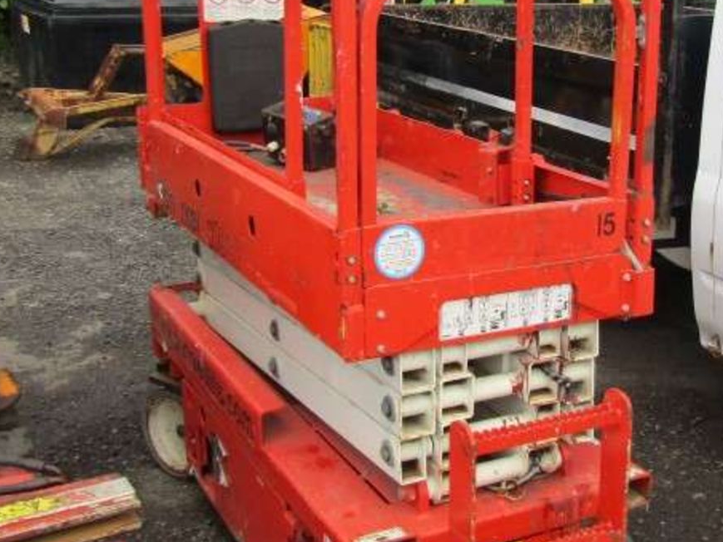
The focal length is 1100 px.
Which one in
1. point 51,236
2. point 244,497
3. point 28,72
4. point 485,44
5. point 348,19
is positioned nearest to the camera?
point 348,19

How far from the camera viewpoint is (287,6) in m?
2.85

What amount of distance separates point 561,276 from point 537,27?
2.94 meters

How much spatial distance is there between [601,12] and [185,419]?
9.44 feet

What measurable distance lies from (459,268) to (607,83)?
5.47 feet

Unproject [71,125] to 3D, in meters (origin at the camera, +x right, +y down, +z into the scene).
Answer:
(-2.36, -1.21, 9.38)

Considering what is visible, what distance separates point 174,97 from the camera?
9497 millimetres

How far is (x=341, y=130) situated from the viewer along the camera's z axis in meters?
2.51

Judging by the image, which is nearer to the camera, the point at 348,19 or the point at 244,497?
the point at 348,19

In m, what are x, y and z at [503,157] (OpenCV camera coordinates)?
(0.43, -0.34, 3.30)

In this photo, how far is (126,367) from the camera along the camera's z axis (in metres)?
5.37

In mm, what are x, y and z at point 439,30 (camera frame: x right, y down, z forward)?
(357, -1093, 4960)

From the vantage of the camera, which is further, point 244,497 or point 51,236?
point 51,236

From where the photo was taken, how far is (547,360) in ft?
9.64

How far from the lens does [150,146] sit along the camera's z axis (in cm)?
408

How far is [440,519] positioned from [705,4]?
3372 mm

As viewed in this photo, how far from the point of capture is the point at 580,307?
2.87 metres

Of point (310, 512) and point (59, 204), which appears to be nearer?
point (310, 512)

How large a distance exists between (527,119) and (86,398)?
2703mm

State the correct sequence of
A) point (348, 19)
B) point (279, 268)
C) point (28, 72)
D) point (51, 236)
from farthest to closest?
point (28, 72) > point (51, 236) > point (279, 268) > point (348, 19)

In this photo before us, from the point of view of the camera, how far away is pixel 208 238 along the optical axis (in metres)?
3.57

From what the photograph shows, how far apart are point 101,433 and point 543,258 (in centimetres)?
258

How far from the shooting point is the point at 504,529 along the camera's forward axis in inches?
110
